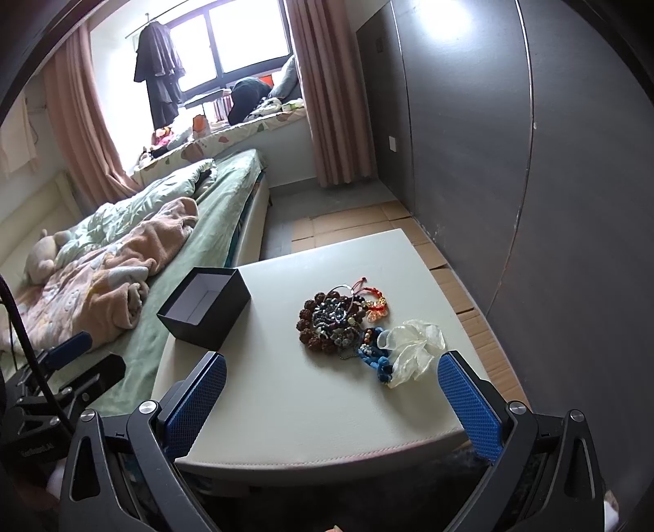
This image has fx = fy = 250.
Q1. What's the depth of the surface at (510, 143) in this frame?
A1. 17 in

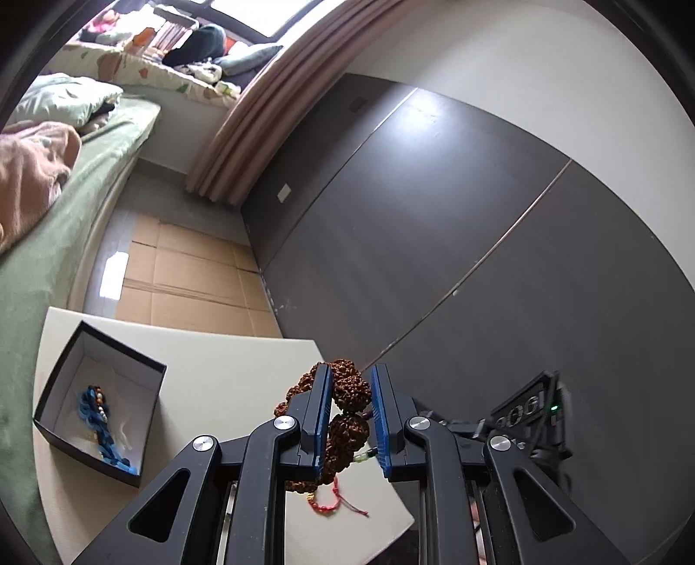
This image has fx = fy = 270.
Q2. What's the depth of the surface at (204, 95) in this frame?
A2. 38 in

